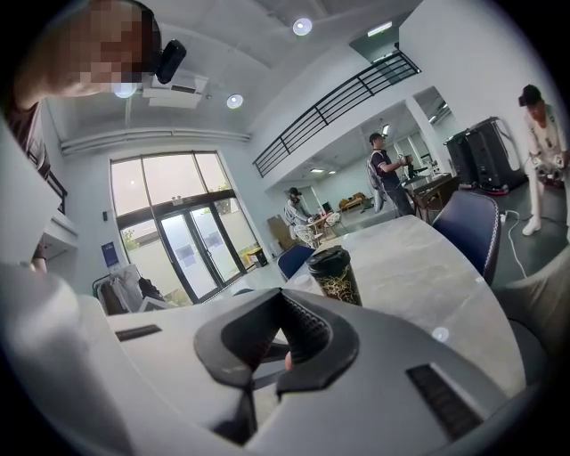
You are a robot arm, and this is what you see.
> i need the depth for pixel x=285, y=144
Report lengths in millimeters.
That's 4120 mm.
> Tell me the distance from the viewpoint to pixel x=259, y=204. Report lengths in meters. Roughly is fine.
Approximately 4.86 m.
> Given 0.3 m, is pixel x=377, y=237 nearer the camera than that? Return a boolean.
False
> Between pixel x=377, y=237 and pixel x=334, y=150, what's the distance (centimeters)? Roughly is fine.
447 cm or so.
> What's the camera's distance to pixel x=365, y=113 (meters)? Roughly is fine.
Approximately 2.46 m.
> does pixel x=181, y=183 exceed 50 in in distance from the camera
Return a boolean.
True
